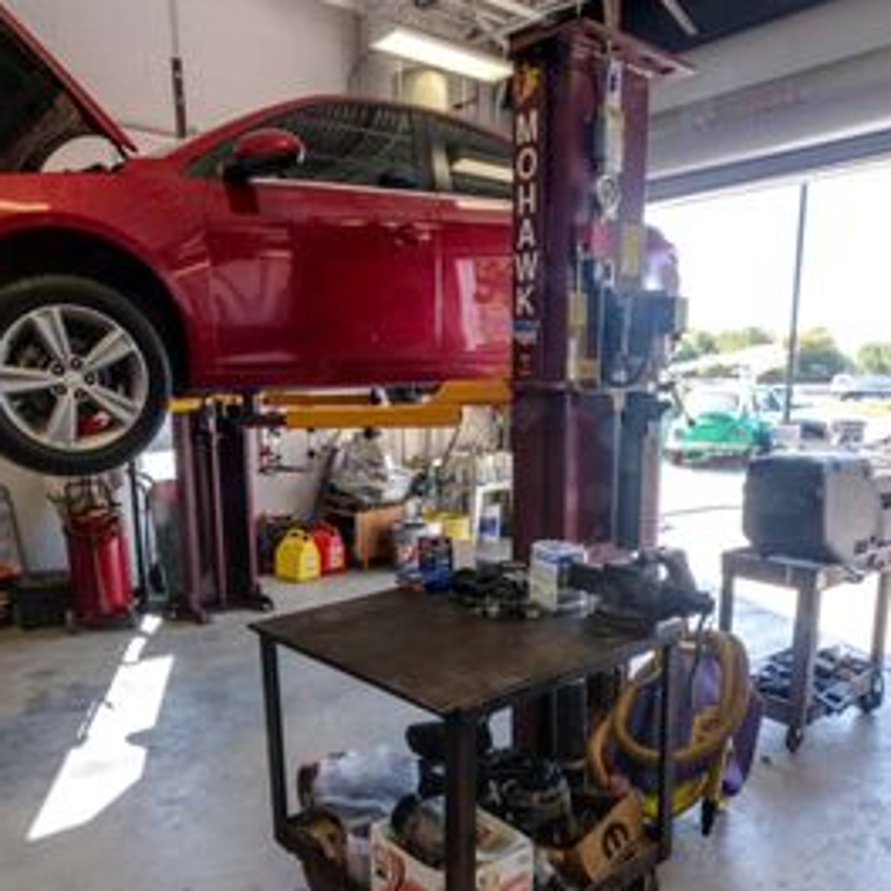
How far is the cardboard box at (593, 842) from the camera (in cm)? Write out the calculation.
Edges: (551, 864), (640, 797)
Physical size: about 28.1 cm
Apparent size = sqrt((640 - 551)^2 + (864 - 797)^2) = 111 px
Focal length: about 800 px
Depth = focal length * physical size / apparent size = 800 * 28.1 / 111 = 202.5 cm
